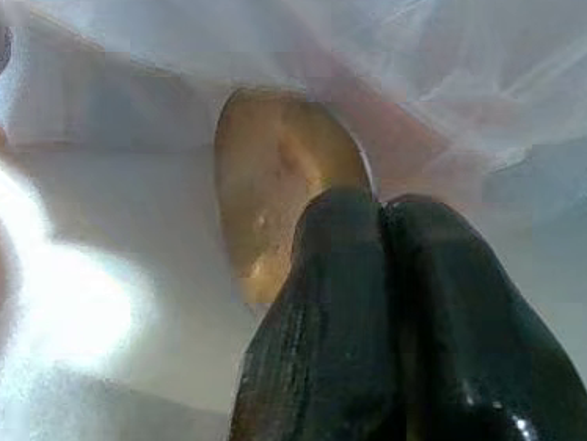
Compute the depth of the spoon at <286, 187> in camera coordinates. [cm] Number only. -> 11.6
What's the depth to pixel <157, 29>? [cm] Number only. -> 10.7
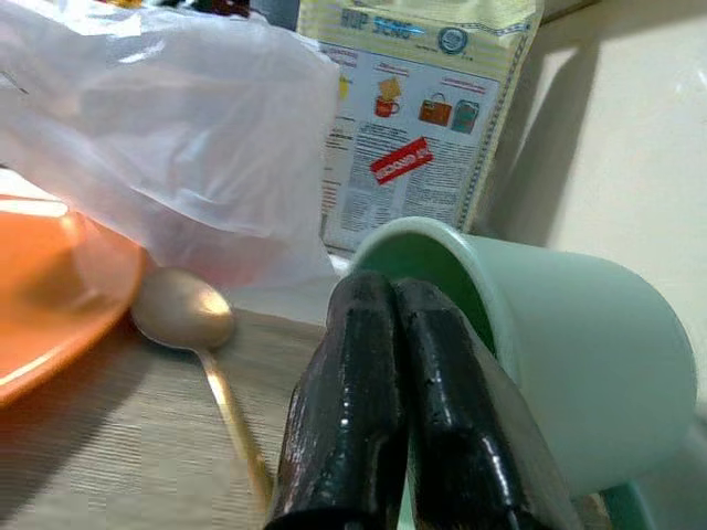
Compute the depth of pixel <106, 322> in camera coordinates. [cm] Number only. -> 16.3
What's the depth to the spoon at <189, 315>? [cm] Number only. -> 20.0
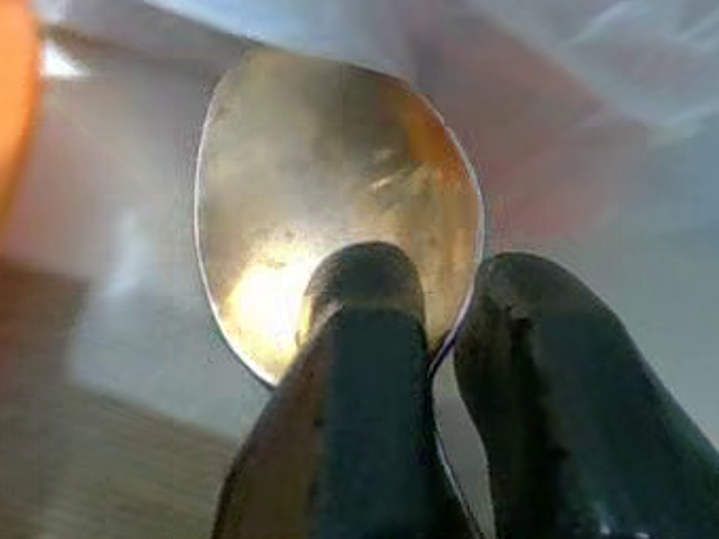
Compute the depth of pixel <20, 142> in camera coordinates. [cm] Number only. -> 12.0
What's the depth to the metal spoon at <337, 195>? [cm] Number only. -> 12.0
